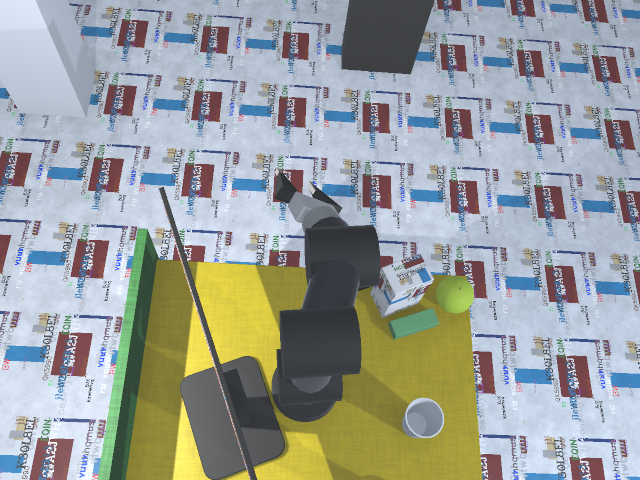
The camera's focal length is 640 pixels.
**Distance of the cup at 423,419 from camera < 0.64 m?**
no

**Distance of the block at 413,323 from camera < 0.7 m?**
no

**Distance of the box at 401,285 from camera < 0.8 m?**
no

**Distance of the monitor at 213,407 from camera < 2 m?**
yes

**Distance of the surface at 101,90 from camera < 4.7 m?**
yes

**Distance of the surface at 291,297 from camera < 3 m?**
yes

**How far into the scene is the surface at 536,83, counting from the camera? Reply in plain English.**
About 2.8 m.

